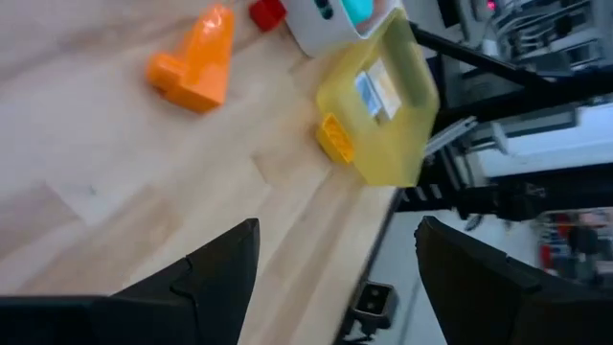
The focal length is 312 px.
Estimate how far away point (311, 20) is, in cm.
36.4
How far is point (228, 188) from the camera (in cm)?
29.1
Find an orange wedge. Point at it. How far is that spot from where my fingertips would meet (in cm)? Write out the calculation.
Where the fingertips would meet: at (337, 230), depth ≈ 11.0 cm
Orange wedge: at (195, 63), depth ≈ 24.8 cm
Forward = object depth - fingertip depth = 24.8 - 11.0 = 13.8 cm
Right of the fingertips ≈ -10.2 cm
Down from the fingertips ≈ -10.9 cm
Straight-line distance = √(forward² + right² + down²) = √(13.8² + (-10.2)² + (-10.9)²) = 20.3 cm
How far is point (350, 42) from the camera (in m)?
0.367
